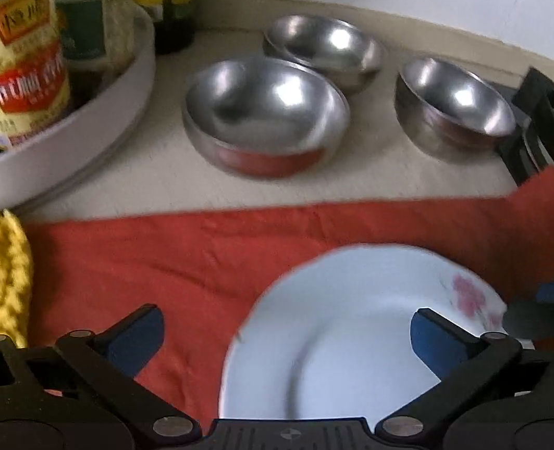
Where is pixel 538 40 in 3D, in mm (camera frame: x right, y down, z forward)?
(402, -288, 452)

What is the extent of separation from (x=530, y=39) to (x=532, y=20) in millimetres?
36

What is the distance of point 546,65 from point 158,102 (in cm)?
57.6

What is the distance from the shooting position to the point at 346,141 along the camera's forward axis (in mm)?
320

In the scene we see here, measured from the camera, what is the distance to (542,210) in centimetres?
27.3

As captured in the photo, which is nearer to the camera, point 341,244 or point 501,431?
point 501,431

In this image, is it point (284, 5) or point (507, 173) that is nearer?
point (507, 173)

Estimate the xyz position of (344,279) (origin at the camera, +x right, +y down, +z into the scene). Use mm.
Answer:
(37, 30, 211)

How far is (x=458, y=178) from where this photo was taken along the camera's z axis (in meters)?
0.31

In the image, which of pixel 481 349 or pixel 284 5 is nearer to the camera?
pixel 481 349

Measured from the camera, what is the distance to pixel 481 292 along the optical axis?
0.673 ft

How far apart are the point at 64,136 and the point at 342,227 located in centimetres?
19.3

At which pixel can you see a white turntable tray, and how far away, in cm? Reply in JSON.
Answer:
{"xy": [47, 161], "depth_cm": 21.8}

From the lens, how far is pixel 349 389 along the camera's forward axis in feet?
0.60

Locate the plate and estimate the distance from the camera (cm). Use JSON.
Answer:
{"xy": [344, 327], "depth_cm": 20.1}

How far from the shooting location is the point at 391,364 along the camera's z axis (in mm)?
193

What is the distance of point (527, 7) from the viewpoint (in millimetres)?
409

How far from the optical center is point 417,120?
0.938 ft

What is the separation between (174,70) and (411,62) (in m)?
0.23
